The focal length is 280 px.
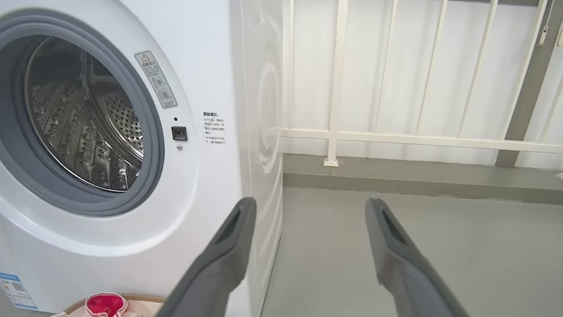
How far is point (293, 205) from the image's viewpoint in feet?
3.562

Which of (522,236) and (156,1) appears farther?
(522,236)

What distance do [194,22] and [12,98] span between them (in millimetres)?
397

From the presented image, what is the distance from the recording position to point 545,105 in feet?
3.821

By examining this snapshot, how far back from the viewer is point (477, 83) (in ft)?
3.757

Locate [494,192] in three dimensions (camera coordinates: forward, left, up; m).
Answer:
(1.117, -0.918, -0.147)

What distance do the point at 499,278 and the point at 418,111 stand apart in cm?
74.0

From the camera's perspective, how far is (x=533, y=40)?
1.014 metres

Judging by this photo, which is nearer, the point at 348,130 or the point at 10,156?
the point at 10,156

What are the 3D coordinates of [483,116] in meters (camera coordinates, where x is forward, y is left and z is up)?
(1.195, -0.925, 0.193)

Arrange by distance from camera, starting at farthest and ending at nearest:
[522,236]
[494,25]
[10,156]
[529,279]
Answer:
[494,25] > [522,236] > [529,279] > [10,156]

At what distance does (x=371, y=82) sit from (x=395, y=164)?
0.418m

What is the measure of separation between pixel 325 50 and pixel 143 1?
35.48 inches

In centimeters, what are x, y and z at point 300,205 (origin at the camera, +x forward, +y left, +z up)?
(108.4, -7.3, -18.5)

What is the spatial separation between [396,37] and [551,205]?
94.2 cm

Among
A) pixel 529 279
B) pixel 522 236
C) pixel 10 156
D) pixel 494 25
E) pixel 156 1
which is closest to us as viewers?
pixel 156 1

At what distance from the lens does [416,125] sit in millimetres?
1234

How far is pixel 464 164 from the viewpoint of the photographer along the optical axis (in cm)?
131.2

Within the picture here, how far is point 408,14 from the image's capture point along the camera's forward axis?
1.075m

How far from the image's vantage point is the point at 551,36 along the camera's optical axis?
103.4 cm

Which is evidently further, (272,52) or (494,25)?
(494,25)

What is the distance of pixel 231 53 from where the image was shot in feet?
1.197

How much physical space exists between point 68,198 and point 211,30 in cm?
42.4
